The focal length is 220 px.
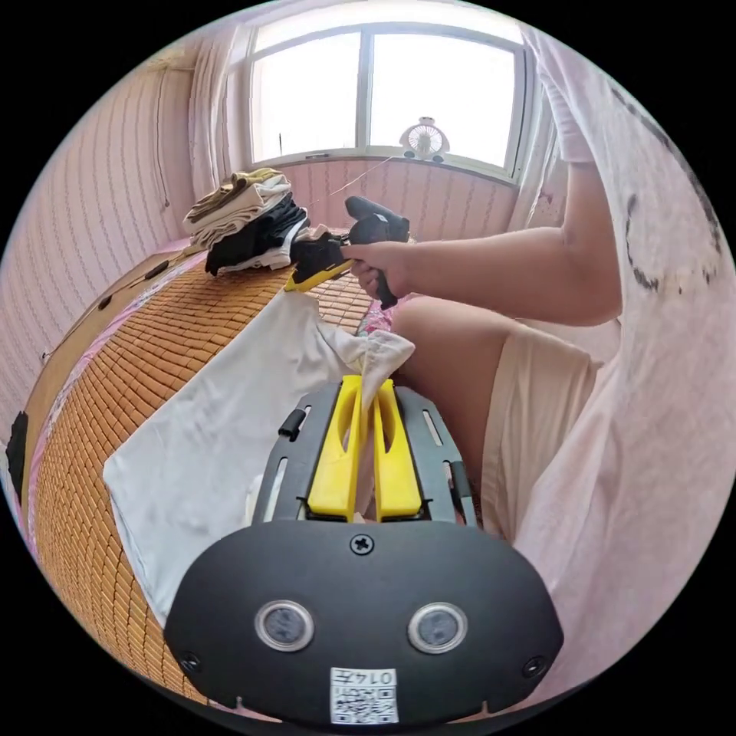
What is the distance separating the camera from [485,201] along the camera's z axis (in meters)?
1.030

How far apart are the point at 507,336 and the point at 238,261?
0.771 metres

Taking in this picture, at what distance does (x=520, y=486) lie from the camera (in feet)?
0.546

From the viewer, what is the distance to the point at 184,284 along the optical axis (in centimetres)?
60.3

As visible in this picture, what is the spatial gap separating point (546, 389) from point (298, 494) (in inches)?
9.27

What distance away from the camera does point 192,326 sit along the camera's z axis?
0.441 m

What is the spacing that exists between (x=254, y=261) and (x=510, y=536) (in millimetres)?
874

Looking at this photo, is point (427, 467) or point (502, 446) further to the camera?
point (502, 446)

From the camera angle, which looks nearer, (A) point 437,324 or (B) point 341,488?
(B) point 341,488

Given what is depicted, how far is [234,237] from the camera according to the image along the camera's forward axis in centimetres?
50.4

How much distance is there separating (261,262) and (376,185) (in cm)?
117.8

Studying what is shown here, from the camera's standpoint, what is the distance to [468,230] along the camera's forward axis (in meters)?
1.225

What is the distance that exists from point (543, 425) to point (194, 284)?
39.25 inches

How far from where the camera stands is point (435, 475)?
0.225 ft

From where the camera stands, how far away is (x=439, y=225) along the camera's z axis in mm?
1264

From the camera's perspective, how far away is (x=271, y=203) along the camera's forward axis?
50.8 cm

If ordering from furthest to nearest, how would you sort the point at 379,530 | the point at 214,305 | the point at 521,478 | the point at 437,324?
the point at 214,305 > the point at 437,324 > the point at 521,478 > the point at 379,530

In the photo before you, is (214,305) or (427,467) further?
(214,305)

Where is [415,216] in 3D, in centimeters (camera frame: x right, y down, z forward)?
(32.0, -112.8, 126.8)

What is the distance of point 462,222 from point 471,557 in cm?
172.1

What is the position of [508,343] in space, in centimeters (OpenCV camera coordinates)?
(16.3, -3.8, 22.2)

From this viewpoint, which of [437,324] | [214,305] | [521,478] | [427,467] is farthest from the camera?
[214,305]

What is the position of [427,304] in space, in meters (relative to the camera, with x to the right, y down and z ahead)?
(0.100, -0.124, 0.358)
